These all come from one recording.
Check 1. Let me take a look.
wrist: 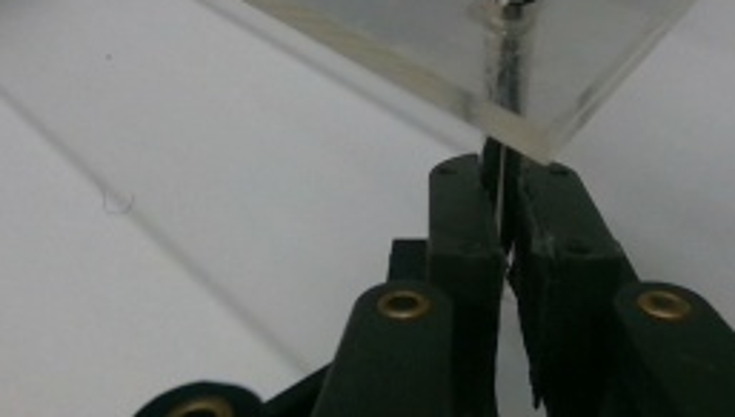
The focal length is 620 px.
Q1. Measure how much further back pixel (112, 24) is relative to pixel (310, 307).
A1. It's 6.4 centimetres farther away.

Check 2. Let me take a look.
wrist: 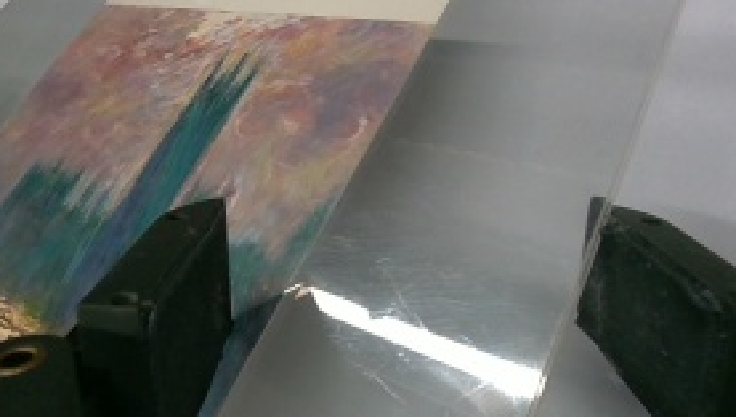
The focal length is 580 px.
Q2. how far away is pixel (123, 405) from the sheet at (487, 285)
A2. I get 6.3 centimetres.

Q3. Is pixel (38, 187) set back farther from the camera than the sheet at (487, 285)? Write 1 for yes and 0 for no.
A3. 1

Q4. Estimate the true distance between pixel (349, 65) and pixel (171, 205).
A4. Somewhere around 5.2 centimetres.

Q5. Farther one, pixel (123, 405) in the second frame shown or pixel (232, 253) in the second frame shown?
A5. It would be pixel (232, 253) in the second frame shown.

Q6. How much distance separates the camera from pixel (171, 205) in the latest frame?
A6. Depth: 12.9 centimetres.

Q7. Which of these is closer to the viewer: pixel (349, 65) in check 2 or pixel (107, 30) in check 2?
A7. Going with pixel (349, 65) in check 2.

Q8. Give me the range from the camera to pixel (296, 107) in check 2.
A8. Its depth is about 13.2 centimetres.

